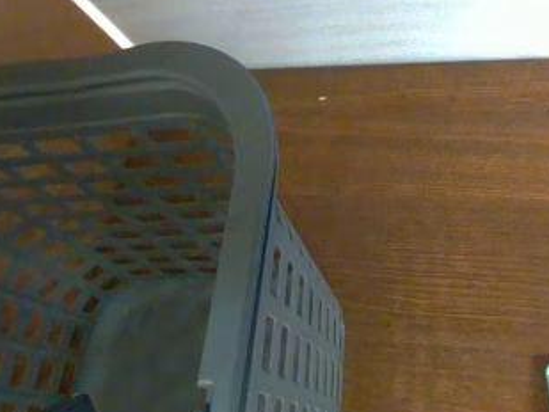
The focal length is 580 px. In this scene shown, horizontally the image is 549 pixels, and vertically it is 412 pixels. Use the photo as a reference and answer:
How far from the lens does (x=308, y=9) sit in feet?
1.808

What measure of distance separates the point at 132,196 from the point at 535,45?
380 mm

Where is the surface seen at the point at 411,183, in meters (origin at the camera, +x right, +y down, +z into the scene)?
(0.126, -0.021, 0.522)

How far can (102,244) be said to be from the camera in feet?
1.588

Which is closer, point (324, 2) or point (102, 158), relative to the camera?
point (102, 158)

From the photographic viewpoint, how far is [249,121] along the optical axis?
24.3cm

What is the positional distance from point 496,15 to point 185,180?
0.321 metres

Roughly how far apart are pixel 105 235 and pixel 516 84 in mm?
383

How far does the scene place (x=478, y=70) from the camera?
542 millimetres

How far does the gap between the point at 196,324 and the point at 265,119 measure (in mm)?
314

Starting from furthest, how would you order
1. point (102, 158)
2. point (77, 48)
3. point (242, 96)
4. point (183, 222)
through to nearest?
point (77, 48)
point (183, 222)
point (102, 158)
point (242, 96)

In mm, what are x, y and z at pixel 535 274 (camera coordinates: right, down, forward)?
(213, 56, 442)

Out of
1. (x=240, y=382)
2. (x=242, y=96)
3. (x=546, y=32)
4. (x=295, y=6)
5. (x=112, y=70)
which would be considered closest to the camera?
(x=240, y=382)

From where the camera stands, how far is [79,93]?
0.987 feet

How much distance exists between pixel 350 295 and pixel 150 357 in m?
0.180

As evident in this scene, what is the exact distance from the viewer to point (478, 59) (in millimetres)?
547

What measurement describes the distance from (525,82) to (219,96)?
375 mm

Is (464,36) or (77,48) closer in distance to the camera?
(464,36)

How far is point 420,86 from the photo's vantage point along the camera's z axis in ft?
1.842

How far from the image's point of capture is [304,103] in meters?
0.609

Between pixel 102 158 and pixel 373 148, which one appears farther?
pixel 373 148

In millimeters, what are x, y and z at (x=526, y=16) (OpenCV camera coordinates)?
(223, -169, 483)

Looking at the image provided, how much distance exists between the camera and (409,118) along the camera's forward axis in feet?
1.810
